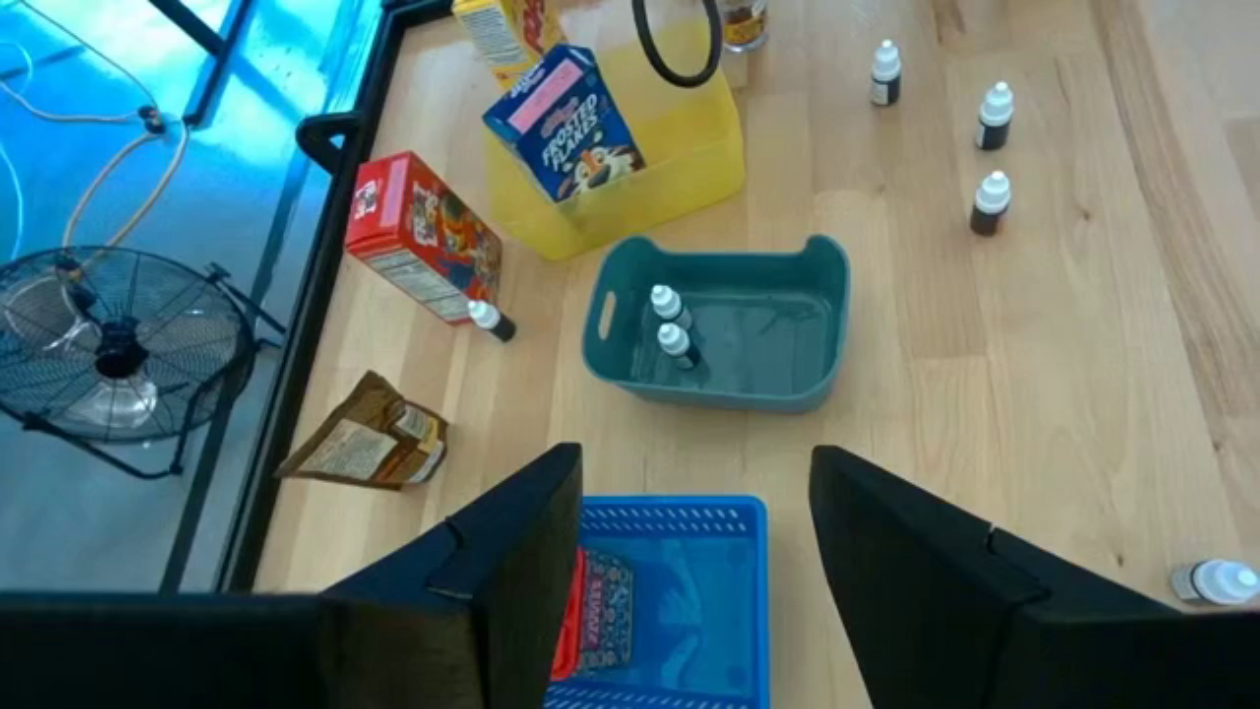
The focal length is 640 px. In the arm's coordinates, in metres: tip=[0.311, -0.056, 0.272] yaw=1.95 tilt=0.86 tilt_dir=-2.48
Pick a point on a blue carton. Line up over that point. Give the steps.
Blue carton: pixel (558, 121)
Where the gripper would land: (814, 614)
Offset right in the picture ≈ -0.115 m
Offset up in the picture ≈ 0.286 m
Picture right, in the arm's axes = (cos(yaw), sin(yaw)) = (cos(1.95), sin(1.95)) = (-0.370, 0.929)
Picture up, in the arm's axes = (-sin(yaw), cos(yaw)) = (-0.929, -0.370)
Move = offset right × picture right + offset up × picture up = -0.115 × (-0.370, 0.929) + 0.286 × (-0.929, -0.370) = (-0.223, -0.213) m
Goal = tip + move = (0.311, -0.056) + (-0.223, -0.213) = (0.088, -0.269) m
Length of the move = √((-0.223)² + (-0.213)²) = 0.308 m
Lined up before moving (within 0.02 m)? 0.308 ≥ 0.02, so no
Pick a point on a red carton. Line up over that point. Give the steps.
Red carton: pixel (418, 235)
Where the gripper would land: (814, 614)
Offset right in the picture ≈ -0.221 m
Offset up in the picture ≈ 0.232 m
Picture right, in the arm's axes = (cos(yaw), sin(yaw)) = (cos(1.95), sin(1.95)) = (-0.370, 0.929)
Picture up, in the arm's axes = (-sin(yaw), cos(yaw)) = (-0.929, -0.370)
Move = offset right × picture right + offset up × picture up = -0.221 × (-0.370, 0.929) + 0.232 × (-0.929, -0.370) = (-0.134, -0.291) m
Goal = tip + move = (0.311, -0.056) + (-0.134, -0.291) = (0.177, -0.347) m
Length of the move = √((-0.134)² + (-0.291)²) = 0.320 m
Lined up before moving (within 0.02 m)? 0.320 ≥ 0.02, so no
